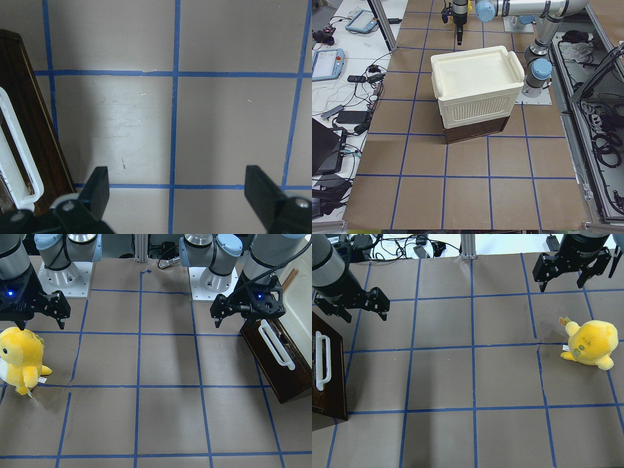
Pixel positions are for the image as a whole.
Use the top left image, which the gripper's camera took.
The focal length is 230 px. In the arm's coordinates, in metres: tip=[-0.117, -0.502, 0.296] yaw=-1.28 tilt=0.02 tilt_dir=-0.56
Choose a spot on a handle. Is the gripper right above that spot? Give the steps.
Handle: pixel (19, 150)
Spot straight below the gripper: (166, 107)
Gap right in the picture: about -0.194 m
Gap up in the picture: about -0.028 m
Picture right, in the arm's axes = (cos(yaw), sin(yaw)) = (cos(-1.28), sin(-1.28)) = (0.287, -0.958)
Picture up, in the arm's axes = (-sin(yaw), cos(yaw)) = (0.958, 0.287)
Move = gap right * picture right + gap up * picture up = -0.194 * (0.287, -0.958) + (-0.028) * (0.958, 0.287) = (-0.083, 0.178) m
Goal = tip + move = (-0.117, -0.502) + (-0.083, 0.178) = (-0.200, -0.324) m
Distance to move = sqrt((-0.083)^2 + 0.178^2) = 0.196 m
Lined up (within 0.02 m)? 0.196 >= 0.02, so no
